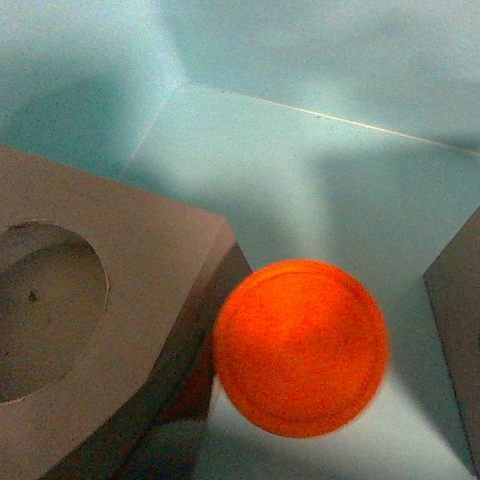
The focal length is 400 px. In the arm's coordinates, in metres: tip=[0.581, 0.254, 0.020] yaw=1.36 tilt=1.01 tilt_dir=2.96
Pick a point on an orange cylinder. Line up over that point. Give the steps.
Orange cylinder: pixel (300, 347)
Spot straight below the gripper: (328, 338)
Gap right in the picture ≈ -0.008 m
Gap up in the picture ≈ -0.003 m
Picture right, in the arm's axes = (cos(yaw), sin(yaw)) = (cos(1.36), sin(1.36)) = (0.209, 0.978)
Picture up, in the arm's axes = (-sin(yaw), cos(yaw)) = (-0.978, 0.209)
Move = gap right * picture right + gap up * picture up = -0.008 * (0.209, 0.978) + (-0.003) * (-0.978, 0.209) = (0.001, -0.008) m
New position = tip + move = (0.581, 0.254) + (0.001, -0.008) = (0.582, 0.246) m
Distance to move = sqrt(0.001^2 + (-0.008)^2) = 0.008 m
Lined up before the move (within 0.02 m)? 0.008 < 0.02, so yes
